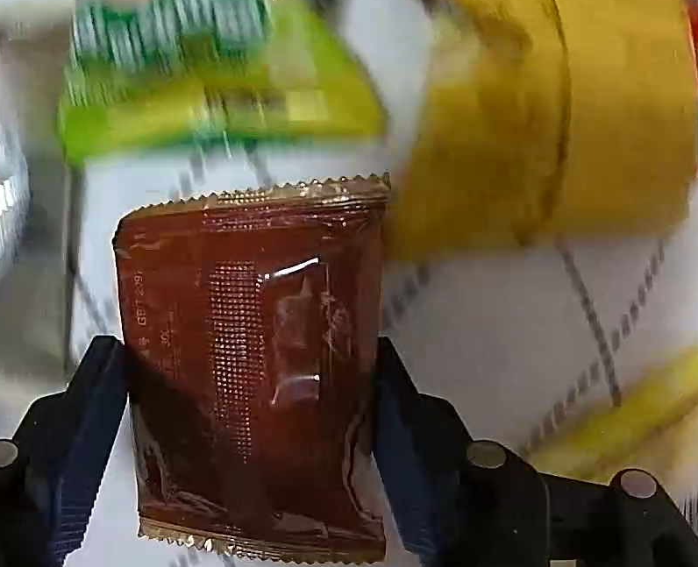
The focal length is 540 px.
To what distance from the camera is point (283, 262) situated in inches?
4.03

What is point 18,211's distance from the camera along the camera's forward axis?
112mm

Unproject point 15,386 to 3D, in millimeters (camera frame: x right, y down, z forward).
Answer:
(-85, 30, 121)

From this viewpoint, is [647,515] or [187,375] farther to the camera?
[187,375]

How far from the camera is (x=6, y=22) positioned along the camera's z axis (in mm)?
105

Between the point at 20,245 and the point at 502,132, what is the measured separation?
0.117 m

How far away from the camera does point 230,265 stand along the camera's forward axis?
0.104 metres

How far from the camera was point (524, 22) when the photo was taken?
9.6cm

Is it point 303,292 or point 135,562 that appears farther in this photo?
point 135,562

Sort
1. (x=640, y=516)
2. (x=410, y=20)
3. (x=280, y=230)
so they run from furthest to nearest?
(x=410, y=20)
(x=280, y=230)
(x=640, y=516)

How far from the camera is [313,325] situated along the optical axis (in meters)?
0.104

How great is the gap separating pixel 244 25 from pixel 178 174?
4.5cm

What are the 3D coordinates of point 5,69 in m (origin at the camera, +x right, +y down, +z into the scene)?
(-0.084, -0.052, 0.106)

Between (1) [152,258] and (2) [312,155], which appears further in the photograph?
(2) [312,155]

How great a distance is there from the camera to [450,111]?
114 mm

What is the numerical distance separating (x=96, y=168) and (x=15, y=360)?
2.22 inches

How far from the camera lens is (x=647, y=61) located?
97 millimetres

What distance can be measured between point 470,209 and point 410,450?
0.181ft

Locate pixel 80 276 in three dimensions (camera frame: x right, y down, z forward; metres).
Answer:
(-0.072, -0.001, 0.133)

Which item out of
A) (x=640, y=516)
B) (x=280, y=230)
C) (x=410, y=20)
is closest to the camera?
(x=640, y=516)

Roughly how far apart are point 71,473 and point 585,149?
0.369ft

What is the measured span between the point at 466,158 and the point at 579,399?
0.075 metres

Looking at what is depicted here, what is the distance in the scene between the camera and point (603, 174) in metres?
0.107
